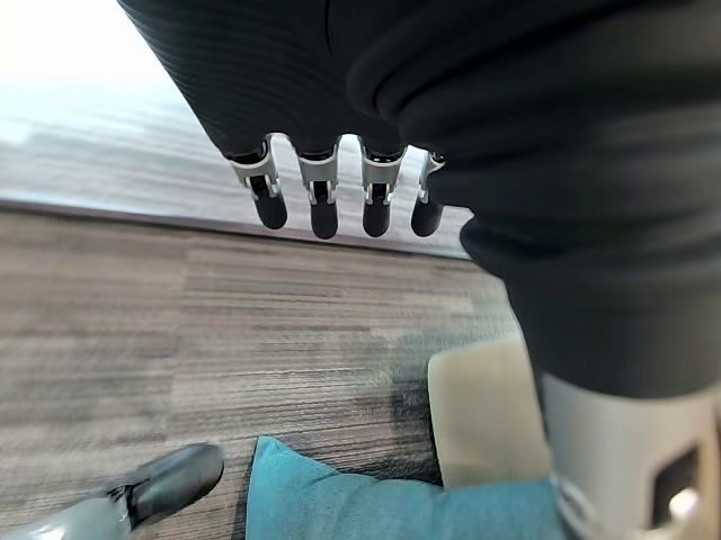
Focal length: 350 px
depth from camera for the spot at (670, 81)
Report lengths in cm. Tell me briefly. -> The distance between the lens and the spot at (670, 81) is 4.2cm.
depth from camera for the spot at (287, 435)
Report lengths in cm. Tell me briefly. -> The distance between the lens and the spot at (287, 435) is 55.8cm.
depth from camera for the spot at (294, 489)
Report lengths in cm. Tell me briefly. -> The distance between the lens and the spot at (294, 489) is 45.0cm.
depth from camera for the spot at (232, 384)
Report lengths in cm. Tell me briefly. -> The distance between the lens and the spot at (232, 384) is 56.0cm.
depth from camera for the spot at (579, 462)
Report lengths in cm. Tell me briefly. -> The distance between the lens and the spot at (579, 462) is 7.9cm.
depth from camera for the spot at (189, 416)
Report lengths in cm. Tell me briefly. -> The distance between the lens and the spot at (189, 416) is 52.4cm.
